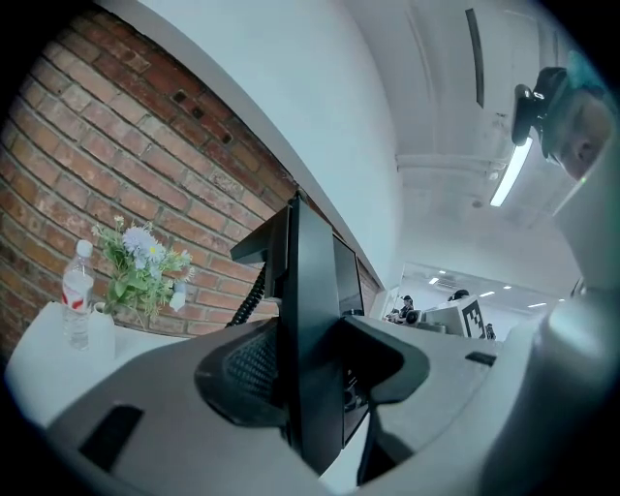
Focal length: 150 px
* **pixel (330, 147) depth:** 53.3 cm
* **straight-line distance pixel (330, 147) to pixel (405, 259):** 295.1 cm
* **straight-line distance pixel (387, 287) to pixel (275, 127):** 295.8 cm
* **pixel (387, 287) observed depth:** 259.2 cm
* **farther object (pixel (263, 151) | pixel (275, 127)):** pixel (263, 151)
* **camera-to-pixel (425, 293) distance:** 525.4 cm
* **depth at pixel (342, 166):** 62.4 cm
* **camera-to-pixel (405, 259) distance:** 272.4 cm
